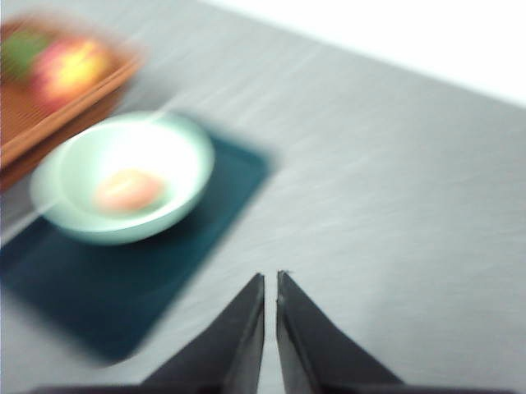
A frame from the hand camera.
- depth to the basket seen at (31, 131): 35.4 cm
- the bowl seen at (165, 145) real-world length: 19.6 cm
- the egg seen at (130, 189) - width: 6.2 cm
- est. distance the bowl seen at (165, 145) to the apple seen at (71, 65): 14.7 cm
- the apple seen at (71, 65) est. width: 10.1 cm
